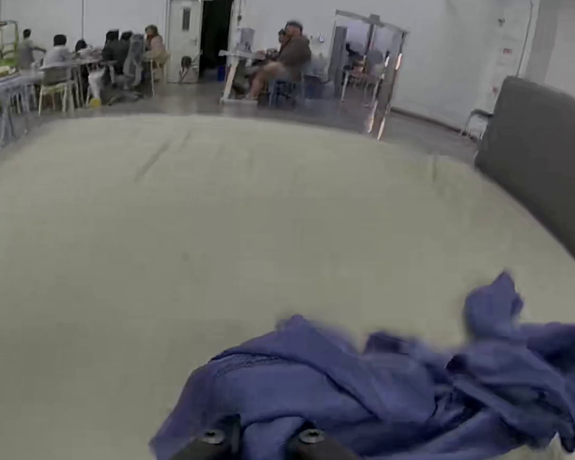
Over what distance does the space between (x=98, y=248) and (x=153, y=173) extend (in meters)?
0.260

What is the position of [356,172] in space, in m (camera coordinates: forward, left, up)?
(0.760, -0.177, 0.150)

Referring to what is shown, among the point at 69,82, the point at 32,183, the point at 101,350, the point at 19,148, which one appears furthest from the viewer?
the point at 69,82

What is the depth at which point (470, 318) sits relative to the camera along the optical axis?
0.363m

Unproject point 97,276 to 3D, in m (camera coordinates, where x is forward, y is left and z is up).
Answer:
(0.318, 0.234, -0.049)

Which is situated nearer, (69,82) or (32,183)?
(32,183)

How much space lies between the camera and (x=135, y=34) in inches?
135.65

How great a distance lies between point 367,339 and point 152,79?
17.106ft

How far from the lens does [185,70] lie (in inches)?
222.88

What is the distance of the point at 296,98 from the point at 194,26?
316.2cm

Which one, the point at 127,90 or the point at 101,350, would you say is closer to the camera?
the point at 101,350

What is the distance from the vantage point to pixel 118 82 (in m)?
3.564

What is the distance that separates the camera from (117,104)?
3730 millimetres

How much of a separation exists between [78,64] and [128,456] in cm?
497.6

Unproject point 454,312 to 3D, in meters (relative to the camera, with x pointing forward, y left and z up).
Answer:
(0.373, -0.238, -0.106)

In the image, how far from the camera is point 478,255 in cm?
53.3

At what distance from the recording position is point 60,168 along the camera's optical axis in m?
0.577

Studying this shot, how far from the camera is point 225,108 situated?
3768mm

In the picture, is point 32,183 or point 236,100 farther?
point 236,100

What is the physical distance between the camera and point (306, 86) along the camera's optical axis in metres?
5.352

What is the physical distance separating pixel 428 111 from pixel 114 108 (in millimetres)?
6780

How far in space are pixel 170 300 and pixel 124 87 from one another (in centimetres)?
463.3

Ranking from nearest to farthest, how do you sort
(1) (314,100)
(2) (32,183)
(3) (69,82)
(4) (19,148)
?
(2) (32,183) → (4) (19,148) → (3) (69,82) → (1) (314,100)
